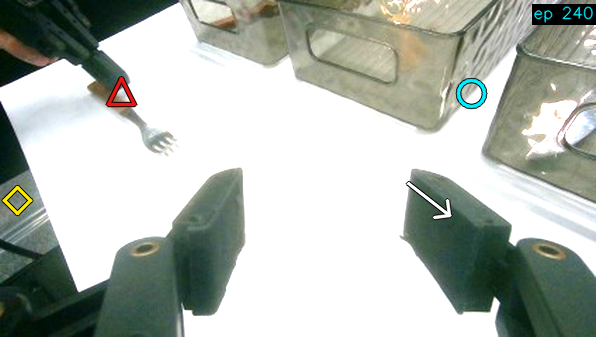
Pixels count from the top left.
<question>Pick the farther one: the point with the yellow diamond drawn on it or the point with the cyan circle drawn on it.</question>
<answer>My answer is the point with the yellow diamond drawn on it.</answer>
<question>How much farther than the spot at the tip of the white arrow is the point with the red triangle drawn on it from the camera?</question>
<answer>Estimated 269 millimeters.</answer>
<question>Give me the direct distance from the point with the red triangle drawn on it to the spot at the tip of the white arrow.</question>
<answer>Estimated: 374 millimeters.</answer>
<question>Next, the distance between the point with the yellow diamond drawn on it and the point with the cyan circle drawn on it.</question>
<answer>Around 1559 millimeters.</answer>
